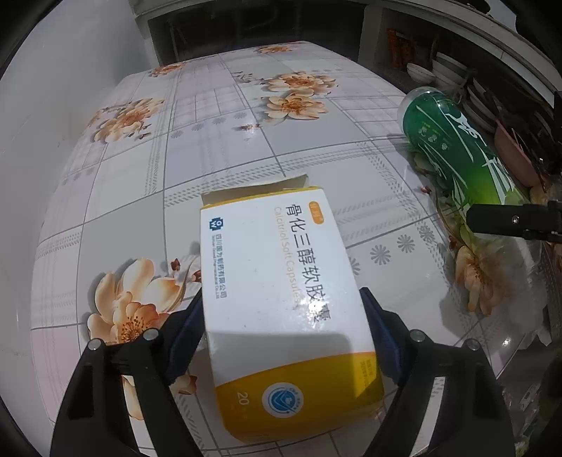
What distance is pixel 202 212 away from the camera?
0.11 meters

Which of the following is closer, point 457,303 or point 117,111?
point 457,303

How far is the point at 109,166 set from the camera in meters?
0.18

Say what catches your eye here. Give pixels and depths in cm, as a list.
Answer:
- flower-patterned counter [141, 197]: 15.8 cm
- white-and-yellow medicine box [281, 281]: 9.3 cm

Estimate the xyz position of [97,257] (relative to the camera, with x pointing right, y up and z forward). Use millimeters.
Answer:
(-152, -17, 130)

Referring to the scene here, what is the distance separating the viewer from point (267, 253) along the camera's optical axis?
0.325 ft

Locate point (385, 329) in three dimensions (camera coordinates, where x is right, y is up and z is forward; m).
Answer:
(0.043, -0.038, 0.076)

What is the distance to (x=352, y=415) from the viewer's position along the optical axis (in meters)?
0.06

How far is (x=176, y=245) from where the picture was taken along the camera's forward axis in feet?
0.45

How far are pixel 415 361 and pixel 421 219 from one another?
12.4 centimetres

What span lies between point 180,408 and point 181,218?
13.0 cm

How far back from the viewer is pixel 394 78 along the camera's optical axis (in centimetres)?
64.0

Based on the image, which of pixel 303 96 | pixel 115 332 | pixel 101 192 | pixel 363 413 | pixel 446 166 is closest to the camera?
pixel 363 413

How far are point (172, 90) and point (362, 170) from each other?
1.105 ft

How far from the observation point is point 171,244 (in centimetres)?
13.7

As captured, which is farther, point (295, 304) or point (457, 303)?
point (457, 303)

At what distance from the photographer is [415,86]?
0.57m

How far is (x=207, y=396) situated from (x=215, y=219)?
0.329ft
